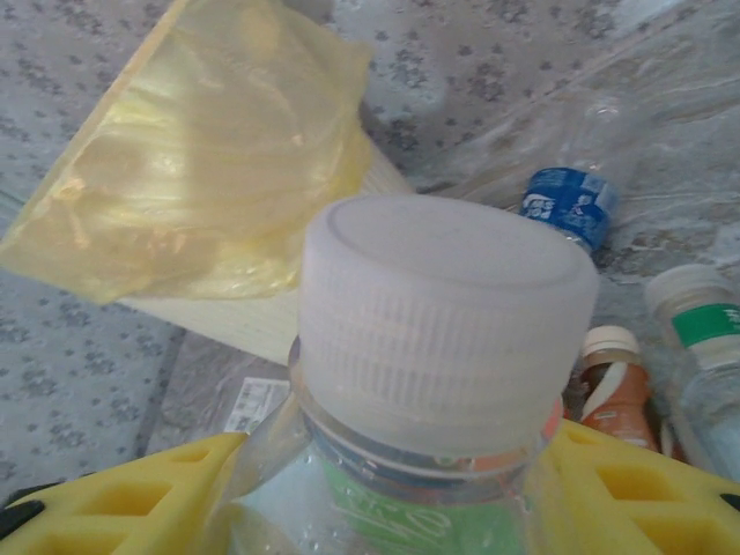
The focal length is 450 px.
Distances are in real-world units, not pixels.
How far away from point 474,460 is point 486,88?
0.504 meters

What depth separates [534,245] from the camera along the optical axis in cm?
7.0

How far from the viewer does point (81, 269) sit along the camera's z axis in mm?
273

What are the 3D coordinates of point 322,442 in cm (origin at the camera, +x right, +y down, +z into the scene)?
(-0.7, 2.4, 6.6)

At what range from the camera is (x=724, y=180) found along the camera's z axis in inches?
12.05

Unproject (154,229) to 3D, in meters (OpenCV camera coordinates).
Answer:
(-0.121, -0.027, 0.250)

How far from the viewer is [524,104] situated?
48.4cm

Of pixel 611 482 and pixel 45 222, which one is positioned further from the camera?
pixel 45 222

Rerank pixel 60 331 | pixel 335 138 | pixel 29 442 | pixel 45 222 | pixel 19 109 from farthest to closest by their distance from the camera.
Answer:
1. pixel 60 331
2. pixel 29 442
3. pixel 19 109
4. pixel 335 138
5. pixel 45 222

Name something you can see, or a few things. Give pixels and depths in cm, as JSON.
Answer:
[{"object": "blue-label bottle", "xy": [567, 206], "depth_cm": 31.4}, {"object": "white cap", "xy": [445, 312], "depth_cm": 5.4}]

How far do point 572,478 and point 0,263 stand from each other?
354 mm

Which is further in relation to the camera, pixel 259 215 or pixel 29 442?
pixel 29 442

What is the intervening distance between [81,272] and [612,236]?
0.370 m

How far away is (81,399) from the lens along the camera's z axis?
690mm

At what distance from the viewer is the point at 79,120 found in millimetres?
574

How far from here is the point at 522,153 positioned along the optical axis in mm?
451

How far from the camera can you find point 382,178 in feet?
1.224

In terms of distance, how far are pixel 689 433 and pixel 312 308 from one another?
23.7 centimetres
